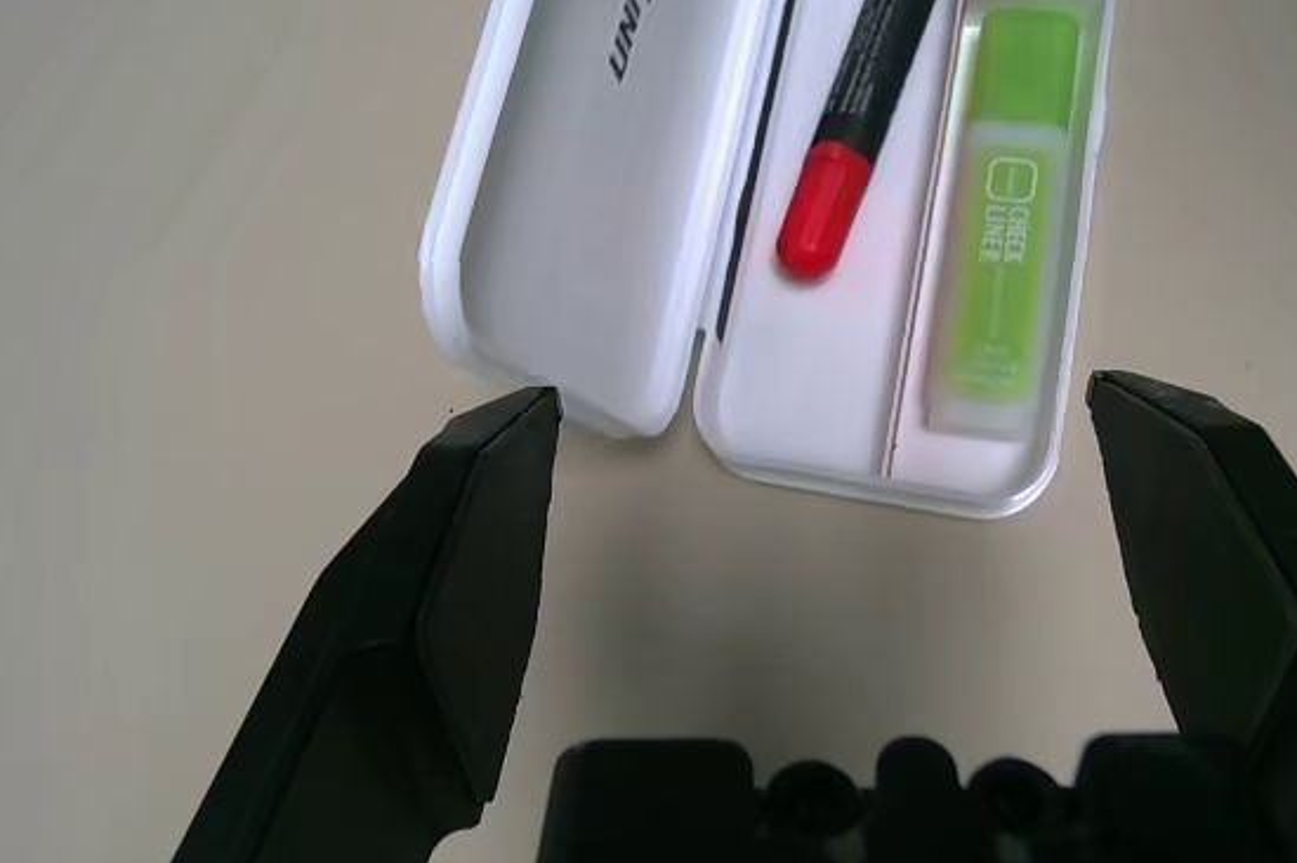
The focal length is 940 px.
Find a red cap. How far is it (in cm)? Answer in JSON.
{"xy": [835, 175], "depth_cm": 23.2}
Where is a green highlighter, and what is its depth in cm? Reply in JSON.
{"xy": [1008, 203], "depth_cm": 22.6}
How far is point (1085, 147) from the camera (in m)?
0.23
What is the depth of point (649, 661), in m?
0.22
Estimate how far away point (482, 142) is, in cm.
15.4
